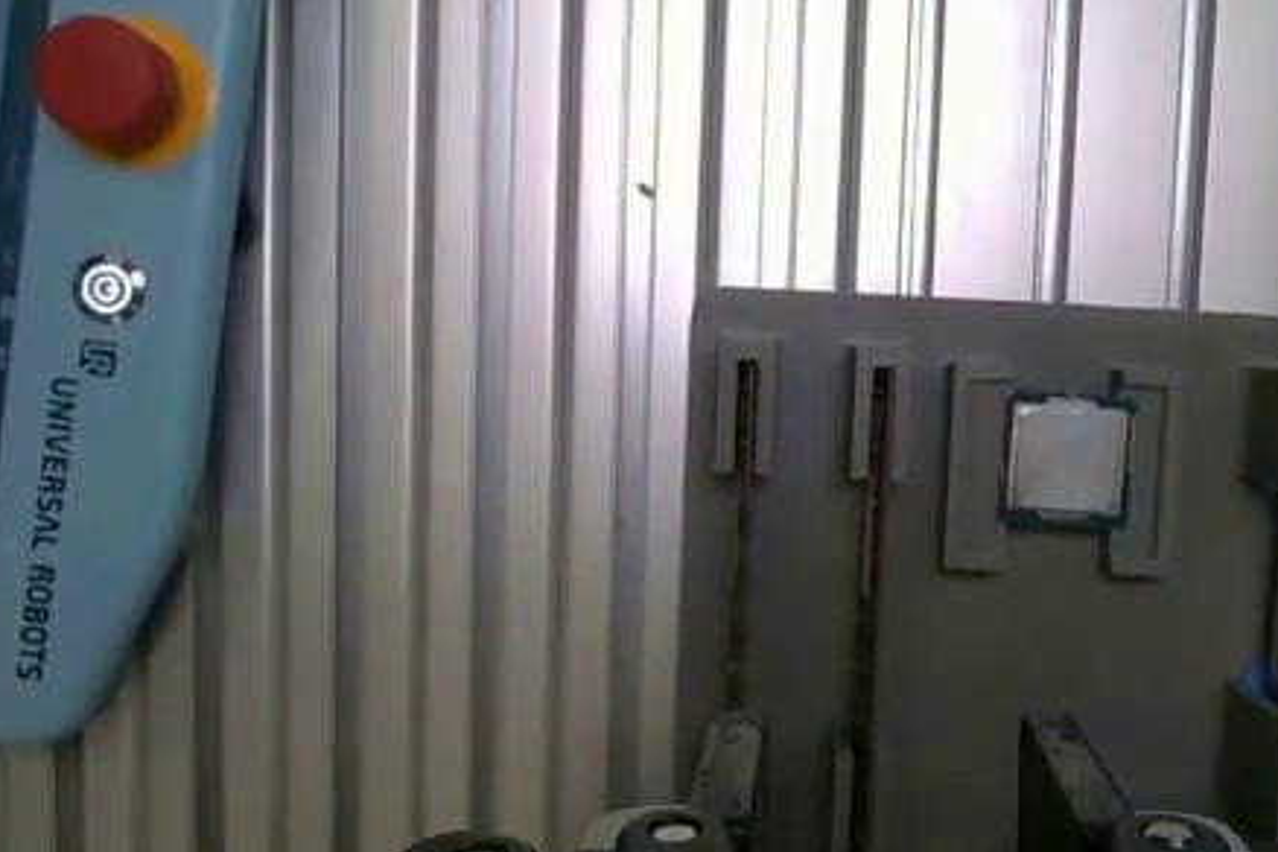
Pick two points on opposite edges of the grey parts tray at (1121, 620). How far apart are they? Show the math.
Physical span ~ 16.8 cm
Edge pixels: (685, 620), (1262, 650)
Span in the image = sqrt((1262 - 685)**2 + (650 - 620)**2) = 578 px
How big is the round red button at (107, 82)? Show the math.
Physical span ~ 2.9 cm
Edge pixels: (73, 134), (141, 32)
Span in the image = sqrt((141 - 73)**2 + (134 - 32)**2) = 123 px
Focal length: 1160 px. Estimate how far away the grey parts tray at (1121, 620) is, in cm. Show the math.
Depth = focal length * physical span / span in the image = 1160 * 16.8 / 578 = 33.7 cm
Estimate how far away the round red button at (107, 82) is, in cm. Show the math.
Depth = focal length * physical span / span in the image = 1160 * 2.9 / 123 = 27.3 cm
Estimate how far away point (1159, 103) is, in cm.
33.1
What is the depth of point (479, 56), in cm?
32.1
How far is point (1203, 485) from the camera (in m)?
0.33
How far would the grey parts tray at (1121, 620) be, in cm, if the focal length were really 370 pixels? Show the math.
Depth = focal length * physical span / span in the image = 370 * 16.8 / 578 = 10.8 cm
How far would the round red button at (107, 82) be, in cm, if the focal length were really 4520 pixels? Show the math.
Depth = focal length * physical span / span in the image = 4520 * 2.9 / 123 = 106.6 cm
